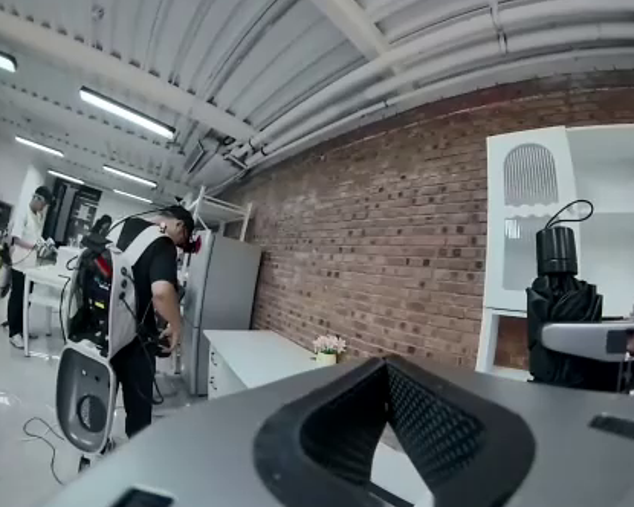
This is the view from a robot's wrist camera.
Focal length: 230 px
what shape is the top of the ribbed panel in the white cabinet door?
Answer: Arched
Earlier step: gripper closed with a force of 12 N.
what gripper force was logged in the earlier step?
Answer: 12 N
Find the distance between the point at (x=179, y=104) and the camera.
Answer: 206.5 centimetres
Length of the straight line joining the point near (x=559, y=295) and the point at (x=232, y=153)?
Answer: 307.4 centimetres
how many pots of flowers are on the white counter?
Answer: One
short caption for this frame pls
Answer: People working in a brick-walled room
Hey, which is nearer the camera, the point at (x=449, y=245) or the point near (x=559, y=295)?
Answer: the point near (x=559, y=295)
